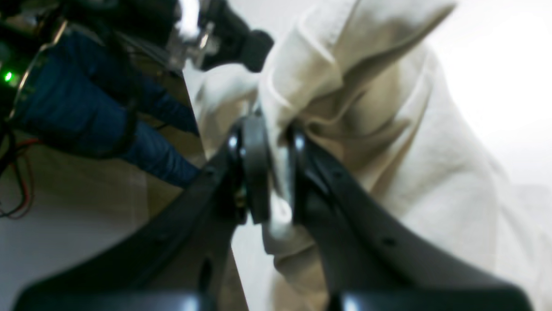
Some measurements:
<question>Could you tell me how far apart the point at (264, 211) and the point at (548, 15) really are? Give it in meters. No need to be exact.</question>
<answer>The point at (264, 211) and the point at (548, 15) sit about 0.25 meters from each other.</answer>
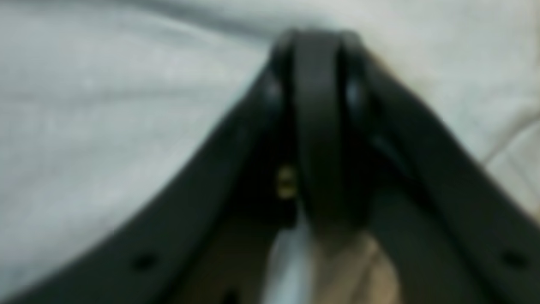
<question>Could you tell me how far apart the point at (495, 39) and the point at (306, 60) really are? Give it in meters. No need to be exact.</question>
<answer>The point at (495, 39) and the point at (306, 60) sit about 0.05 meters from each other.</answer>
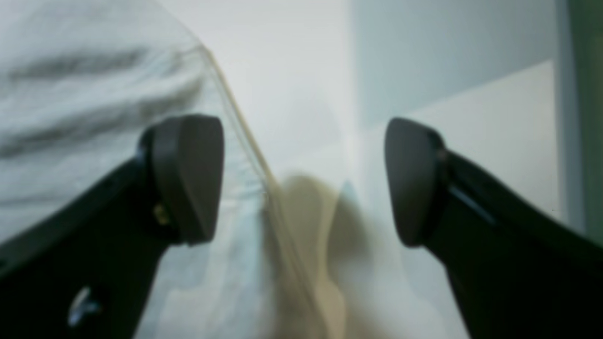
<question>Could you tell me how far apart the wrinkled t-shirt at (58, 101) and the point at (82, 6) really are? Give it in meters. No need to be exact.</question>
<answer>The wrinkled t-shirt at (58, 101) and the point at (82, 6) sit about 0.06 meters from each other.</answer>
